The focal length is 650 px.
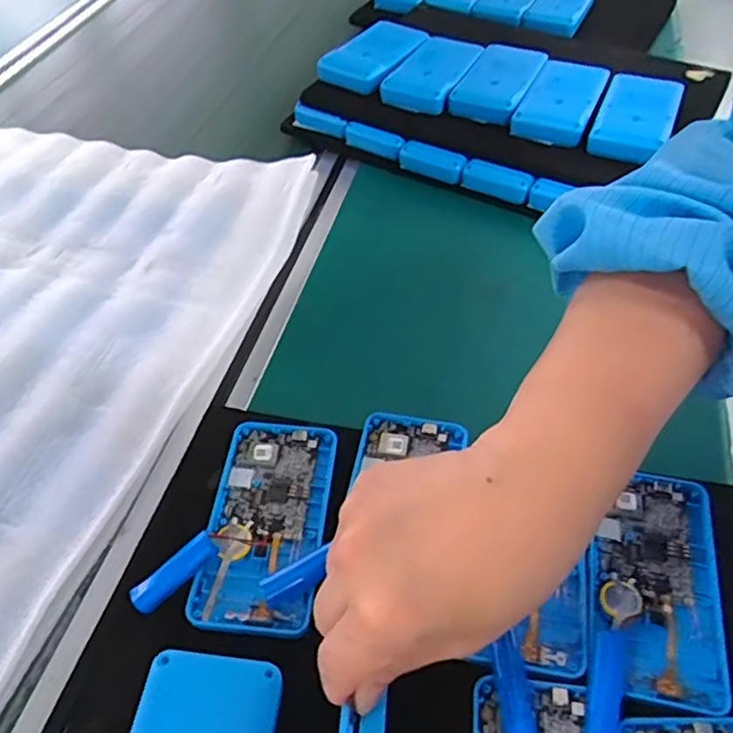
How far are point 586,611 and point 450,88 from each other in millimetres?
464

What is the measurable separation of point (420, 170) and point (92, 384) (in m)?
0.334

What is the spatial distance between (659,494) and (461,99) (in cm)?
38.8

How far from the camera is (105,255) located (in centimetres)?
51.0

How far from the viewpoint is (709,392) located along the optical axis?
0.940ft

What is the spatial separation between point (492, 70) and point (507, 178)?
0.453ft

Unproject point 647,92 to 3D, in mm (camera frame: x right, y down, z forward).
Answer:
(245, -239, 570)

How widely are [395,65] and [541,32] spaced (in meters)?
0.207

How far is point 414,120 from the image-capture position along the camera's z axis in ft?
1.945

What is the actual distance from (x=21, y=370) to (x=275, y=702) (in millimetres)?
267

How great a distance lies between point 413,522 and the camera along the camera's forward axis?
21.9 cm

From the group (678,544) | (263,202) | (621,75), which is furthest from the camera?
(621,75)

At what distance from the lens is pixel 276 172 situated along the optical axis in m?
0.553

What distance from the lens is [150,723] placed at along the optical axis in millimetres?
290

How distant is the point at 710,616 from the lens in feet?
1.052

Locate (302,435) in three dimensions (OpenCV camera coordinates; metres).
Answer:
(-0.039, 0.042, 0.395)

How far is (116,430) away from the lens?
15.57 inches

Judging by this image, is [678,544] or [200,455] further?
[200,455]

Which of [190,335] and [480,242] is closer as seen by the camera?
[190,335]

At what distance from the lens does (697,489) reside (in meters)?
0.362

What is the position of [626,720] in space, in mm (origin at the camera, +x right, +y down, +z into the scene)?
(116, 158, 292)

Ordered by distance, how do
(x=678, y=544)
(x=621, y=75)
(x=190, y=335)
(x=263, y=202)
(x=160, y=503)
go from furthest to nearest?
(x=621, y=75) > (x=263, y=202) > (x=190, y=335) > (x=160, y=503) > (x=678, y=544)

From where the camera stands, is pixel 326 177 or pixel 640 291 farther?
pixel 326 177
